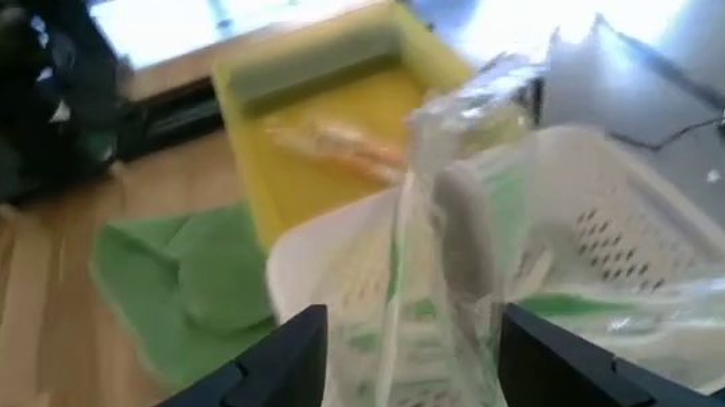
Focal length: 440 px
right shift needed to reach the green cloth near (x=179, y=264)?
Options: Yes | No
No
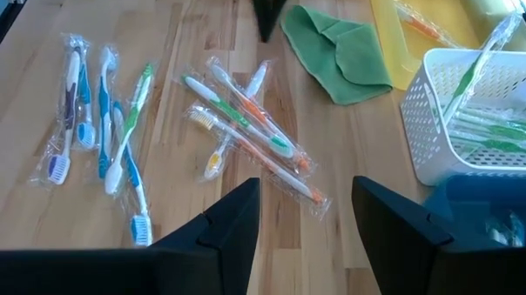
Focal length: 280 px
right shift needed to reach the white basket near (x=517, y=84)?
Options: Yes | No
Yes
